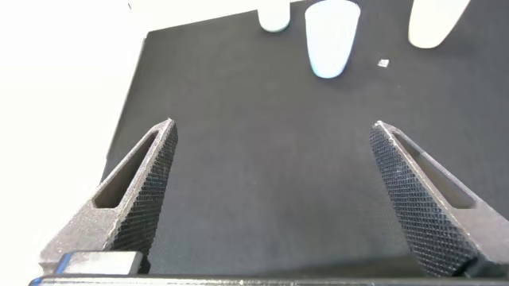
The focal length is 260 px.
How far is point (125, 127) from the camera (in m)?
0.467
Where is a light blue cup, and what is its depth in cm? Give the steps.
Pixel: (332, 15)
Endpoints: (307, 39), (353, 39)
Size in the image = 353 - 307 = 46 px
Actual size ≈ 7.0 cm
Depth = focal length * actual size / size in the image = 260 * 7.0 / 46 = 39.6 cm
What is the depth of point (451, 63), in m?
0.414
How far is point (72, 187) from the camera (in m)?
0.407
